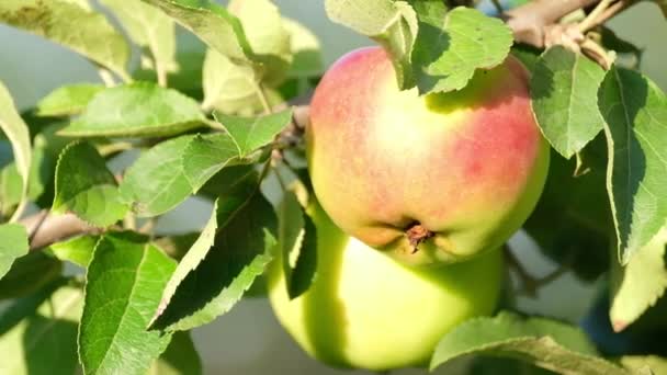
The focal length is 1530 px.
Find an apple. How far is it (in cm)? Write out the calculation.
Location: (425, 159)
Opposite edges: (306, 135), (543, 181)
Size in the image = sqrt((543 - 306)**2 + (181 - 135)**2) = 241 px
Actual size ~ 7.9 cm
Depth = focal length * actual size / size in the image = 1530 * 7.9 / 241 = 50.2 cm
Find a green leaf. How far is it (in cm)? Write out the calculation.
Location: (136, 113)
Opposite edges: (58, 133), (199, 108)
Size in the image = sqrt((199 - 58)**2 + (133 - 108)**2) = 143 px
Actual size ~ 5.1 cm
Depth = focal length * actual size / size in the image = 1530 * 5.1 / 143 = 54.6 cm
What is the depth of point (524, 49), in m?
0.56
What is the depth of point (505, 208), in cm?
50.3
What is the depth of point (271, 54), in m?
0.57
